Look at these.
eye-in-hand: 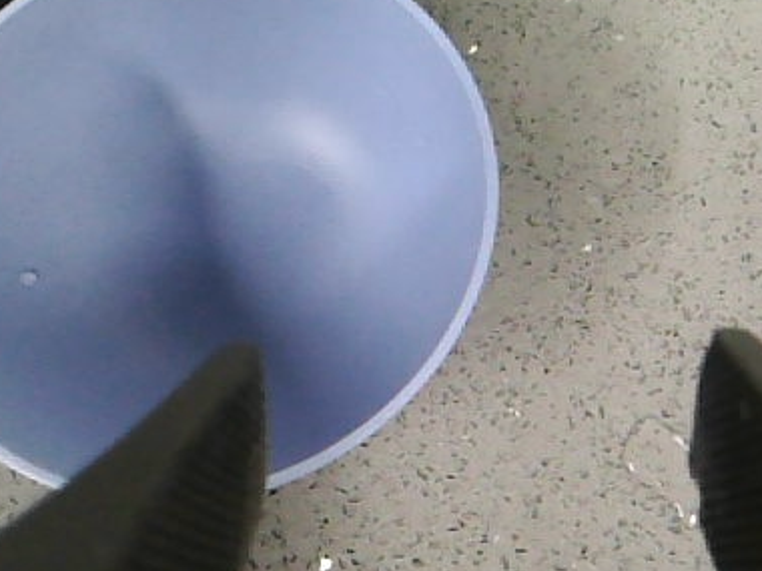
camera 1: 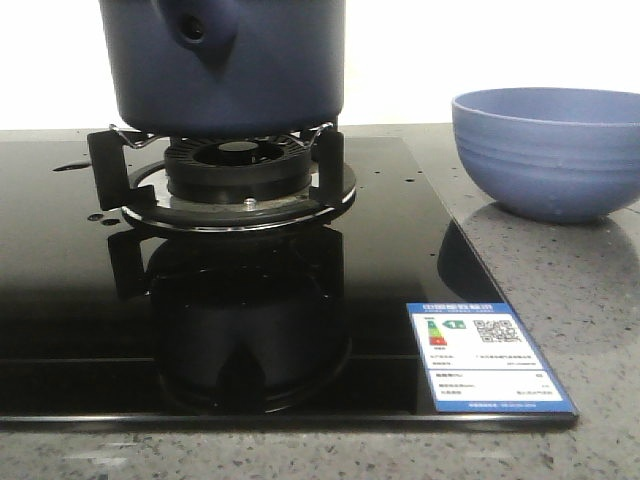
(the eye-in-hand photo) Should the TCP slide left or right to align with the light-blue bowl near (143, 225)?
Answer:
Left.
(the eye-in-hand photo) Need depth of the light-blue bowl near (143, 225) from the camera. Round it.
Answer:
0.31 m.
